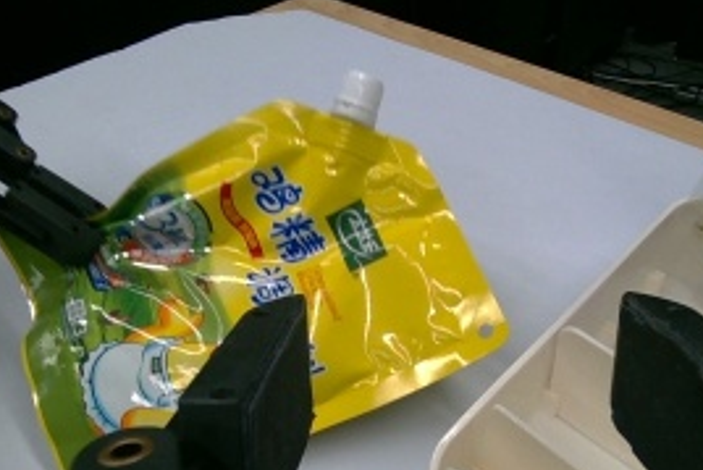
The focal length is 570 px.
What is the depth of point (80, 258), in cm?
25.1
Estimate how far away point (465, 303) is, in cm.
24.8
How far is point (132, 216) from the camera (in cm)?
25.3
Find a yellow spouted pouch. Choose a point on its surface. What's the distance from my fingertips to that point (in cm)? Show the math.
Where the fingertips would meet: at (458, 327), depth ≈ 11.2 cm
Yellow spouted pouch: at (292, 208), depth ≈ 25.4 cm
Ahead = object depth - fingertip depth = 25.4 - 11.2 = 14.2 cm
Right of the fingertips ≈ -6.3 cm
Down from the fingertips ≈ -4.5 cm
Straight-line distance = √(ahead² + right² + down²) = √(14.2² + (-6.3)² + (-4.5)²) = 16.2 cm
